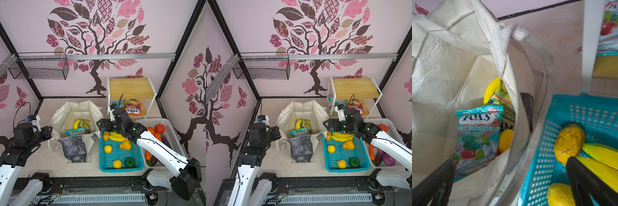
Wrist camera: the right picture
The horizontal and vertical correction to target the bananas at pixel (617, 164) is 18.9 centimetres right and 10.0 centimetres down.
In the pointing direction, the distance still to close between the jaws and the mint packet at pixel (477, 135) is 14.7 centimetres.
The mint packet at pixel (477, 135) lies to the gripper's left.
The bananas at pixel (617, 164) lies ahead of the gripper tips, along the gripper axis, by 6.7 centimetres.
